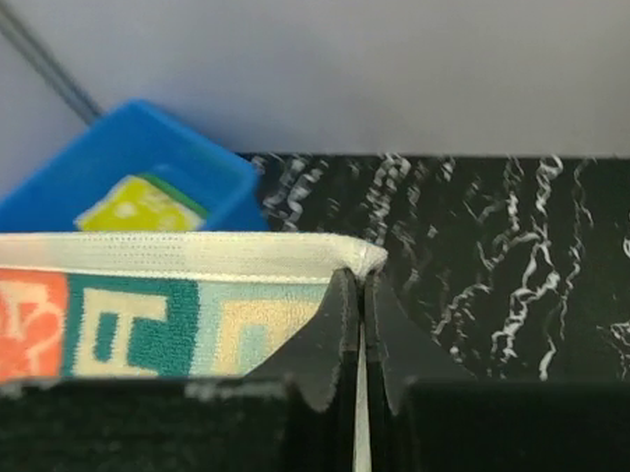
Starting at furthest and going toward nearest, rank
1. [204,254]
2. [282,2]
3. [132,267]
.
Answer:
1. [282,2]
2. [132,267]
3. [204,254]

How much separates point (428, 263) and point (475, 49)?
0.826ft

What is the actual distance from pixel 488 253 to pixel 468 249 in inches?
0.97

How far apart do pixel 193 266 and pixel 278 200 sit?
0.648 m

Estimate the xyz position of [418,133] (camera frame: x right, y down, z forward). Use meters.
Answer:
(0.142, -0.140, 0.734)

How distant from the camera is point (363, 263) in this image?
0.457 ft

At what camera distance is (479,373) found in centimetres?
54.5

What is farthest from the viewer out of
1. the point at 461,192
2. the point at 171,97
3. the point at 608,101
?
the point at 171,97

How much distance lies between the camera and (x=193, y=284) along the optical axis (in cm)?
17.8

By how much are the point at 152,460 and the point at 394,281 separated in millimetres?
629

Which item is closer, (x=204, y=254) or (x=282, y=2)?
(x=204, y=254)

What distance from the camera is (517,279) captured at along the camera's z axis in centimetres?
58.8

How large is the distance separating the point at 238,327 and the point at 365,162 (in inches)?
25.57

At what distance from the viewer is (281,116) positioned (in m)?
0.817

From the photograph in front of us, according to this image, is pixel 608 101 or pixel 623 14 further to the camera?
pixel 608 101

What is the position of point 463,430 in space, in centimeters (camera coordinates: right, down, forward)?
(0.9, 1.2, 3.2)

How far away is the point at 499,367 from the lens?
539 millimetres

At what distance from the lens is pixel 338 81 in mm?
712

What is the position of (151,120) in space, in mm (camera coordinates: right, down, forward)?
(-249, -178, 862)

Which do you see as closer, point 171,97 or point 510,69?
point 510,69

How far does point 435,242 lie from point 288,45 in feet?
1.015

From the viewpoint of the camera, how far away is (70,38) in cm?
84.4

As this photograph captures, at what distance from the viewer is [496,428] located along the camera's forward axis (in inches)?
1.27
